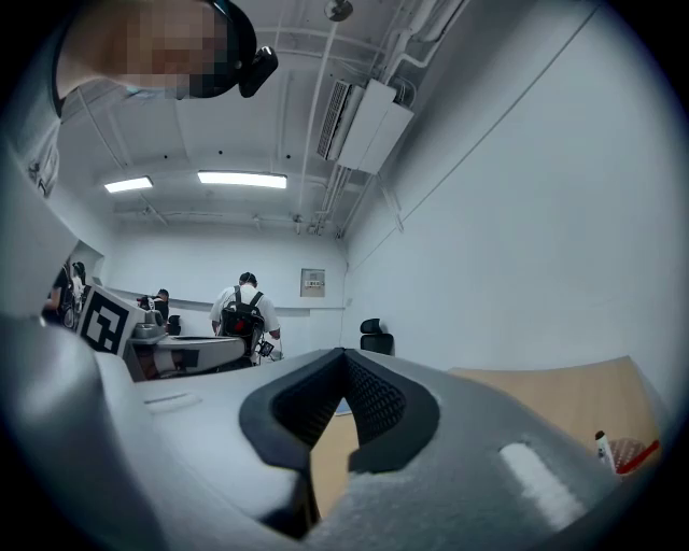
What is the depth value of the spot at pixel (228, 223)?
About 270 centimetres
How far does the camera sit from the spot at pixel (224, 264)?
About 251 centimetres
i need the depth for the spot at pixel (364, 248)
About 246 centimetres
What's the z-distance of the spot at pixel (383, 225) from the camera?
About 195 centimetres
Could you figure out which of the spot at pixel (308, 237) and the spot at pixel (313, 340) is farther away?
The spot at pixel (308, 237)
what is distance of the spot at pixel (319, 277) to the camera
About 298 centimetres
